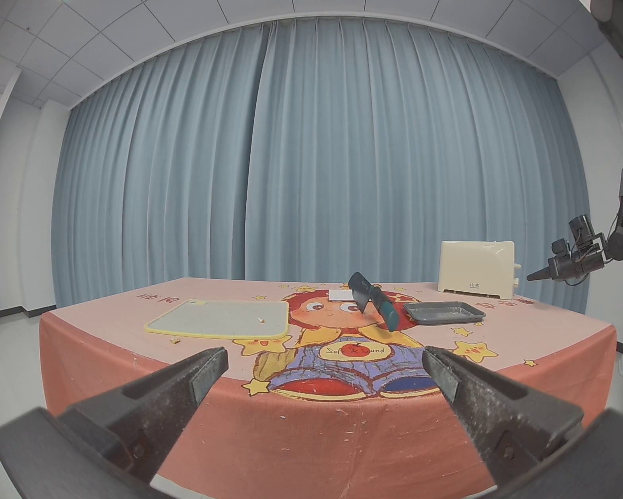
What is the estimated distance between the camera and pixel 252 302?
18.32 inches

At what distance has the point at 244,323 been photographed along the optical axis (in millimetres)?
342

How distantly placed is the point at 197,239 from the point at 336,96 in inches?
53.11

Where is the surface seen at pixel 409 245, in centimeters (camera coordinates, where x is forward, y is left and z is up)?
(115.5, -58.3, 2.6)

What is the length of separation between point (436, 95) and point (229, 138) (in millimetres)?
1499

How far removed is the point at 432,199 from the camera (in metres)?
1.16

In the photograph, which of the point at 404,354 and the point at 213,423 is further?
the point at 404,354

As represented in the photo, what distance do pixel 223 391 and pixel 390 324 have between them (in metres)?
0.24

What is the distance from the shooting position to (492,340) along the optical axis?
0.23m

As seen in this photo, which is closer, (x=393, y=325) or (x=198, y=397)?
(x=198, y=397)

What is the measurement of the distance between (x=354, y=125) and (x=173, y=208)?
137.8cm

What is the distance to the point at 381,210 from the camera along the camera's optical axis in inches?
46.45

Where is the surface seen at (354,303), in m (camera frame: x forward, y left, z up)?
(0.474, -0.102, -0.129)

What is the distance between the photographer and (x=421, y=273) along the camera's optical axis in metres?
1.19

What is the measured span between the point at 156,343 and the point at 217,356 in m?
0.25

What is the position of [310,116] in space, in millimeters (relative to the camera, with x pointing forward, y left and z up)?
(1201, 12, 864)

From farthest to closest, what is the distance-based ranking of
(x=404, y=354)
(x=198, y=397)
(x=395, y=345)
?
(x=395, y=345) > (x=404, y=354) > (x=198, y=397)

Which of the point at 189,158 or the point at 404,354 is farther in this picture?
the point at 189,158

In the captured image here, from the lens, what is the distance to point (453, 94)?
1.09 meters

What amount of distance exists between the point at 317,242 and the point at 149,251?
4.271 ft

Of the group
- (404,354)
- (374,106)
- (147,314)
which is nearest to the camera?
(404,354)

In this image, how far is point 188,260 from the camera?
1.30 meters

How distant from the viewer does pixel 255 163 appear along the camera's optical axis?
121.7cm
